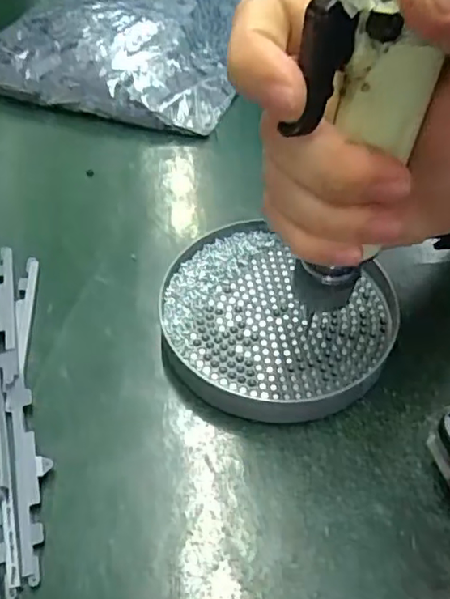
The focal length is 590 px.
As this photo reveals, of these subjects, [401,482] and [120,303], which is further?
[120,303]

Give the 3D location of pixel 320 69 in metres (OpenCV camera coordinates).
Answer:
(0.028, -0.067, 0.179)

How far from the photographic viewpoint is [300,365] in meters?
0.276

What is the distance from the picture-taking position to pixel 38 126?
1.348ft

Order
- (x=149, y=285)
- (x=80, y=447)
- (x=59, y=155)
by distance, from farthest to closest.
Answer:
1. (x=59, y=155)
2. (x=149, y=285)
3. (x=80, y=447)

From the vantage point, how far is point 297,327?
29.0 cm

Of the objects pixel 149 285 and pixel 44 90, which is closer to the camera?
pixel 149 285

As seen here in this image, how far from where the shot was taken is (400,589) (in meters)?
0.219

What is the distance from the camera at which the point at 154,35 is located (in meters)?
0.432

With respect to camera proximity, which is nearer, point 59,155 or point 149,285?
point 149,285

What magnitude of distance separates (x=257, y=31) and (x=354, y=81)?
3.4 cm

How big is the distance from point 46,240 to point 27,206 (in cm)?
3.0

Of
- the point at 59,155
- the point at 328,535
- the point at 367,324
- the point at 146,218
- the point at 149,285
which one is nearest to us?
the point at 328,535

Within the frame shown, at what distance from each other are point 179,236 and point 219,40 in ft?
0.593

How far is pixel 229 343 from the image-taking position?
11.20 inches

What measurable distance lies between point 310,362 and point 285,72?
0.140m

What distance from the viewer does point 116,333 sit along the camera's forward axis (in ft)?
0.975

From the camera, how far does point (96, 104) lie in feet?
1.341

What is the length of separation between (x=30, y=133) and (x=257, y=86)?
0.267 m

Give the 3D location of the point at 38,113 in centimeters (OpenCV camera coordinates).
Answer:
(-12.9, -12.7, 41.9)

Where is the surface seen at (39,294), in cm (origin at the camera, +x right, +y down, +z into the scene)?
(-9.7, -0.2, 31.1)

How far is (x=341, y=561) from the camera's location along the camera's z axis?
0.226 metres

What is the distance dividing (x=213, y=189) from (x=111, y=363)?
0.137 metres
